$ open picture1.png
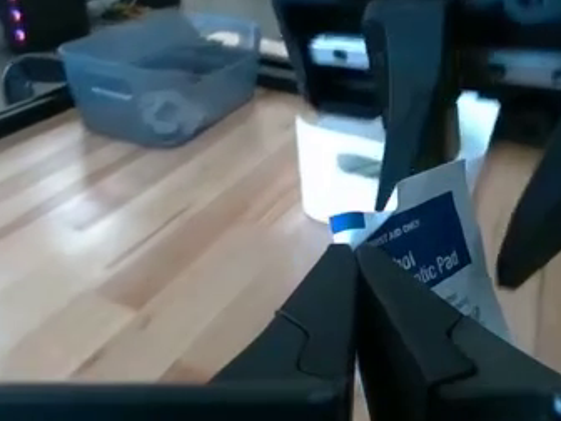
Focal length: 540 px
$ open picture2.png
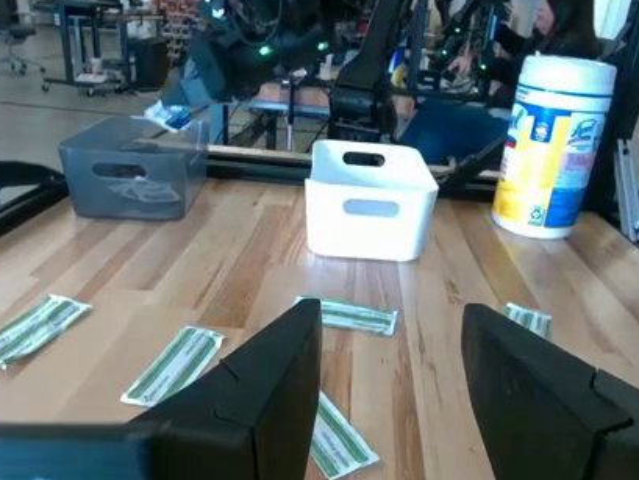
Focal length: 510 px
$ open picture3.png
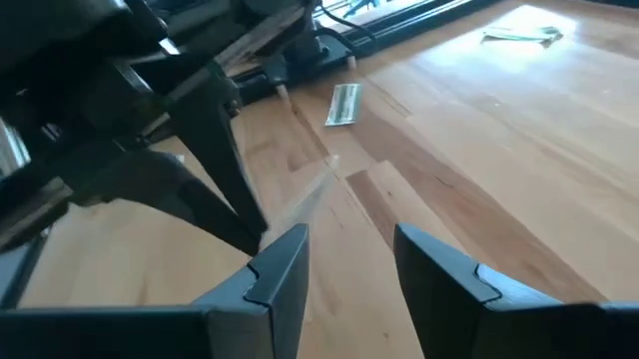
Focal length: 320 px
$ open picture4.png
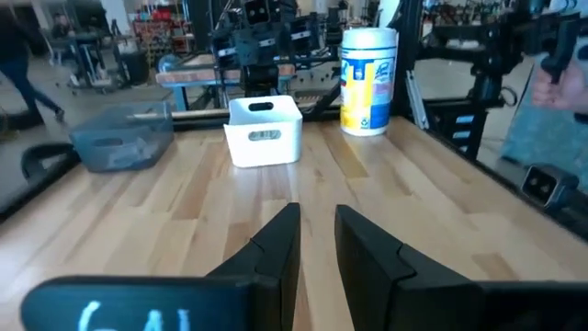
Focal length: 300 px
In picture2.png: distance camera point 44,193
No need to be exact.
about 62cm
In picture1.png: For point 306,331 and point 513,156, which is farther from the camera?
point 513,156
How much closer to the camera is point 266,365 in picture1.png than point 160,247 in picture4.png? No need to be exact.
30cm
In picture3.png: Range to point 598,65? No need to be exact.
about 33cm
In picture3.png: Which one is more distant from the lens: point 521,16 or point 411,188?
point 521,16
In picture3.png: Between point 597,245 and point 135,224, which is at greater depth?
point 135,224
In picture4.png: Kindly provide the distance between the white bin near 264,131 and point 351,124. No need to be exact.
about 23cm
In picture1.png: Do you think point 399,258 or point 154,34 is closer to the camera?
point 399,258
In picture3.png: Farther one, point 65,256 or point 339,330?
point 65,256
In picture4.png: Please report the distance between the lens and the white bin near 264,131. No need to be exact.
about 51cm
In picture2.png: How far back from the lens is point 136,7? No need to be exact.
about 458cm
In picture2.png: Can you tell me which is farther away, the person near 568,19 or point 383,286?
the person near 568,19
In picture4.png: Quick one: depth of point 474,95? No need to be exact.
about 81cm
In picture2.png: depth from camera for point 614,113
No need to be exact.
about 69cm
